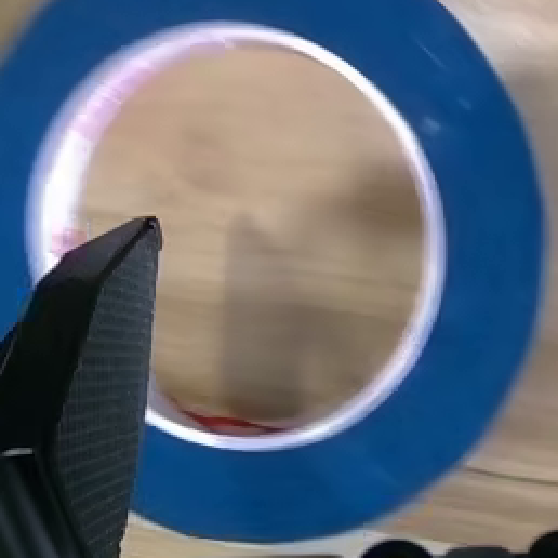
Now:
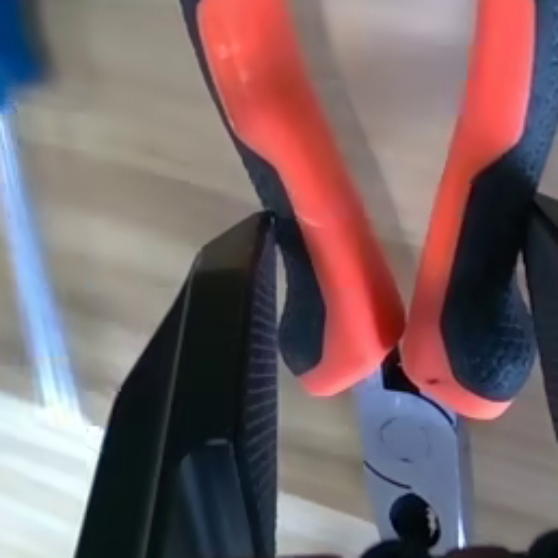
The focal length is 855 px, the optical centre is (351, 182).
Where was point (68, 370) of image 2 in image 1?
out of view
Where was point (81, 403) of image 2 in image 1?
out of view
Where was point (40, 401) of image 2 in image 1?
out of view
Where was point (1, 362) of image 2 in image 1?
out of view
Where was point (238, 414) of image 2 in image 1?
on the gripper
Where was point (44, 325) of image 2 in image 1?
out of view
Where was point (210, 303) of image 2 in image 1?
on the gripper
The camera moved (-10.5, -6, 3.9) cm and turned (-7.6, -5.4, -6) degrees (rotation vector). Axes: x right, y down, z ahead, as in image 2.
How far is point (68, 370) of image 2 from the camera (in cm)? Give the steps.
Same point in image 1: out of view, so can't triangulate
Depth by eye ≈ 17.7 cm
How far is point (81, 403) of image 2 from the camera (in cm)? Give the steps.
Same point in image 1: out of view, so can't triangulate
Depth by eye ≈ 17.8 cm
